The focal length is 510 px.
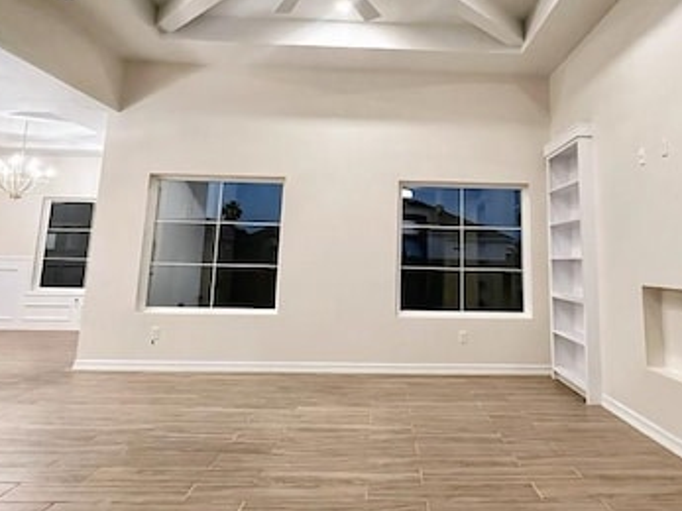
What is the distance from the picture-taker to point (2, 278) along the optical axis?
8609mm

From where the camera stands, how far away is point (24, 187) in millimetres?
7255

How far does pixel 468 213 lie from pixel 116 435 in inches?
140

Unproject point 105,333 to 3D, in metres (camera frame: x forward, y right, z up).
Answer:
(5.32, -2.15, -0.65)

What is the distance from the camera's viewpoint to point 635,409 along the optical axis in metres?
3.41

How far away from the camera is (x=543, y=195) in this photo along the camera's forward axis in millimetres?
4990

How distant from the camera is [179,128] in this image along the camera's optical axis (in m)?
5.33

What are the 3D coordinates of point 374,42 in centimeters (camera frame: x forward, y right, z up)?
(451, 33, 203)

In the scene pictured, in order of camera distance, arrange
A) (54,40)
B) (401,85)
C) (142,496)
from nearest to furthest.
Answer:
(142,496)
(54,40)
(401,85)

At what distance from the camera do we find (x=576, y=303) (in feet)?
14.6

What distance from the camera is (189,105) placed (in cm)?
531

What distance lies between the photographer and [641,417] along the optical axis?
3319 mm

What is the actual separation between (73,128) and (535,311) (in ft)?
21.1

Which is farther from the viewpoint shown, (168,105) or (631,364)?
(168,105)

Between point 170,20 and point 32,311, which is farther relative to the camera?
point 32,311

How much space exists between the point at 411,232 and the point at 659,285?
264 centimetres

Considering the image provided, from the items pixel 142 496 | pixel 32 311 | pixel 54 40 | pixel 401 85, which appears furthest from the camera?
pixel 32 311

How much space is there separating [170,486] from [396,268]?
2.94m

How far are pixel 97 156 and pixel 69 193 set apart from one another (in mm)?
697

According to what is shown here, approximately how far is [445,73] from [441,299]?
2.37 meters

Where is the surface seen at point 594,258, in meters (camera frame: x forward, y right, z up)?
(3.96, 2.11, -0.01)

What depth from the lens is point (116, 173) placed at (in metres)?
5.35

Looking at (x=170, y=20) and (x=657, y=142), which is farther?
(x=170, y=20)
